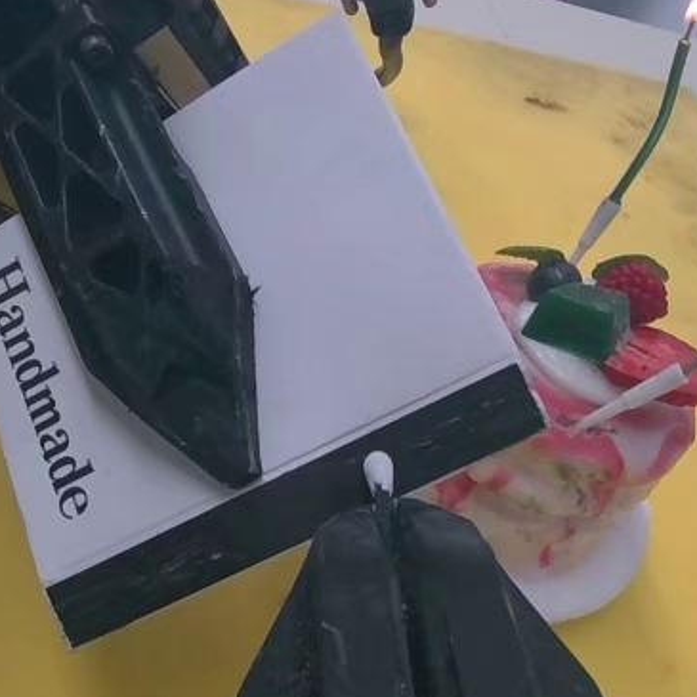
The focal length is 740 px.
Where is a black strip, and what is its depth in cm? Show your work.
Position in the image: (480, 421)
Edge pixels: (59, 620), (530, 396)
Span in the image = √((530 − 59)² + (620 − 396)²) = 522 px
True span ≈ 7.7 cm
Distance = focal length × true span / span in the image = 740 × 7.7 / 522 = 10.9 cm
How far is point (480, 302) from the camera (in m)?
0.104
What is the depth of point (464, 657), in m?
0.066
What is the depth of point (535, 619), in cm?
7.3
